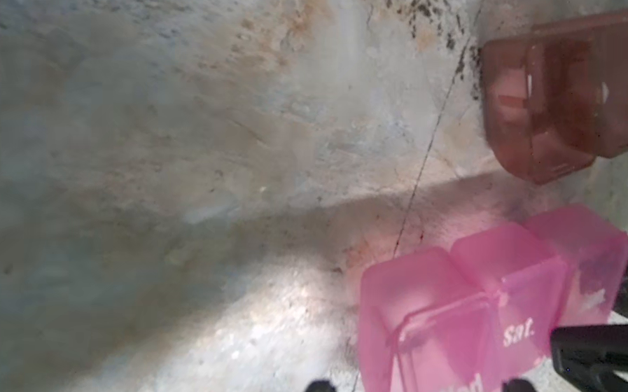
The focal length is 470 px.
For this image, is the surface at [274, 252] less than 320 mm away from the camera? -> yes
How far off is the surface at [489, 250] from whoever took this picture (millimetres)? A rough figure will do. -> 135 mm
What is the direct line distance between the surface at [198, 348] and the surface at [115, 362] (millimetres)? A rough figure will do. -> 17 mm
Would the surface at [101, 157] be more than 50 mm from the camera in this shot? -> yes
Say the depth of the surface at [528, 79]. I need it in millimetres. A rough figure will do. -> 117 mm
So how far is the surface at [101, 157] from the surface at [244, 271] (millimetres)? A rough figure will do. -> 41 mm
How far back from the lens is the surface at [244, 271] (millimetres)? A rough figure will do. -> 128 mm
